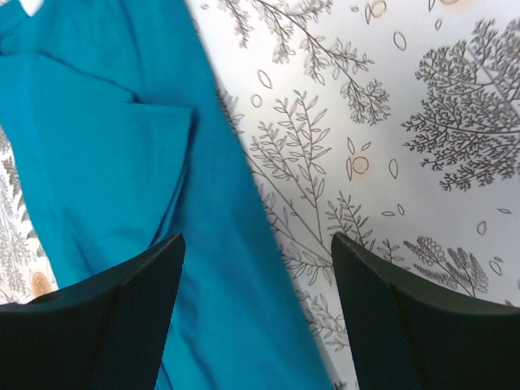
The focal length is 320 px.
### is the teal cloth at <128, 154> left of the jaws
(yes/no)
Yes.

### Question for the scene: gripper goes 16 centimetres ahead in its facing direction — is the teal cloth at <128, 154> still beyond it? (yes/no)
No.

